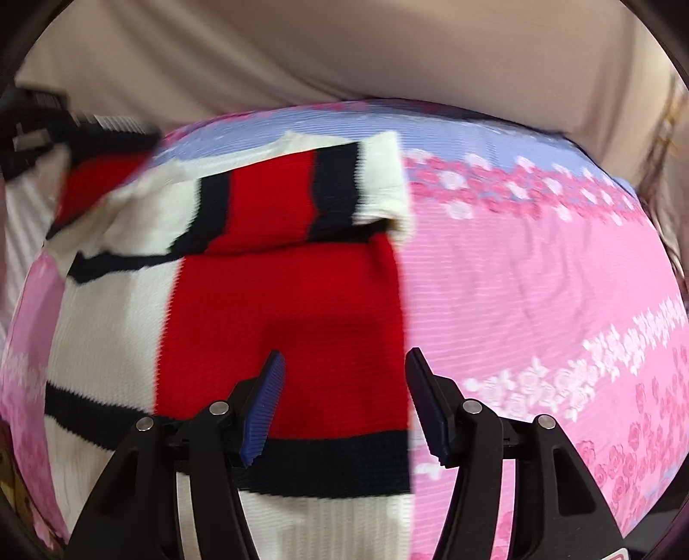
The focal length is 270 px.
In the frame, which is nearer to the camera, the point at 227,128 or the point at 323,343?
the point at 323,343

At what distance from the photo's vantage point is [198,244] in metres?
0.24

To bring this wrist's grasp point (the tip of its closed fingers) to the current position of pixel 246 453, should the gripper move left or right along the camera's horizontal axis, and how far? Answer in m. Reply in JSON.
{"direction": "left", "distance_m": 0.030}

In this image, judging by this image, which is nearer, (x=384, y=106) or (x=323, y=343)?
(x=323, y=343)

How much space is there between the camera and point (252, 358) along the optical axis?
7.46 inches

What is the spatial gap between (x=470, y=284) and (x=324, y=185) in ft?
0.58

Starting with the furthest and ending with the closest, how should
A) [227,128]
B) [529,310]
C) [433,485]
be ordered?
1. [227,128]
2. [529,310]
3. [433,485]

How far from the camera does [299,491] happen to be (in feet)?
0.46

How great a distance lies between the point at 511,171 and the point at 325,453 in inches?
16.72

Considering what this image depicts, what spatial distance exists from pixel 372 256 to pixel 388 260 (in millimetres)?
15

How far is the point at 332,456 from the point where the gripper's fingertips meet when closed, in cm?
8.1

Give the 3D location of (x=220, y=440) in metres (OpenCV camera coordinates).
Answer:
(-0.035, 0.043, 0.061)

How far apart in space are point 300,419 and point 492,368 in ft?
0.51

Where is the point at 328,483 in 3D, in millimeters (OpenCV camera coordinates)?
(-11, 131, 144)

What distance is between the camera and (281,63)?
337 millimetres

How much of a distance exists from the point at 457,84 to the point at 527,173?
0.20m

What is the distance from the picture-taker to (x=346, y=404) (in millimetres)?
172

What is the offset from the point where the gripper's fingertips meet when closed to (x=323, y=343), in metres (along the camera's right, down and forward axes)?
(-0.017, 0.005, 0.065)

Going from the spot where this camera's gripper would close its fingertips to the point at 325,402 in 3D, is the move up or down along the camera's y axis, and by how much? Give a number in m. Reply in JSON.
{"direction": "down", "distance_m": 0.043}

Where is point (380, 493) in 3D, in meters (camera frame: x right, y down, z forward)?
(0.023, 0.137, 0.138)

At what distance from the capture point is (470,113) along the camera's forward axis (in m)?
0.41

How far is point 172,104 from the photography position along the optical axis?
14.62 inches

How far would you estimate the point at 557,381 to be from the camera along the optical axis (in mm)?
174

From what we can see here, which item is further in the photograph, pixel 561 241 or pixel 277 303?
pixel 561 241

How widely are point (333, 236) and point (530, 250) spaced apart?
0.22 m

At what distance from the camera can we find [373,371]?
0.599ft

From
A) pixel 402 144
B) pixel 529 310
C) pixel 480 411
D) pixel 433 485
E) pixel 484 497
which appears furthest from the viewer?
pixel 402 144
